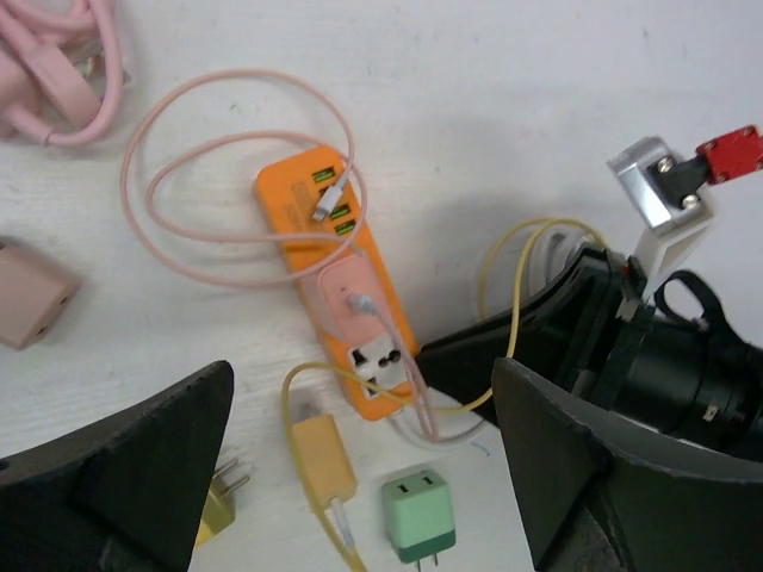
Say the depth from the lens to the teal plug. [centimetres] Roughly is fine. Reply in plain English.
It's about 30 cm away.
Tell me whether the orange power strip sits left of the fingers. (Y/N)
Y
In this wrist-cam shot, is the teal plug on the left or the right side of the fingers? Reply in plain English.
For the teal plug, it's right.
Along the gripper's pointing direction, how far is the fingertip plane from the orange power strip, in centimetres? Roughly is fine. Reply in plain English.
Approx. 13 cm.
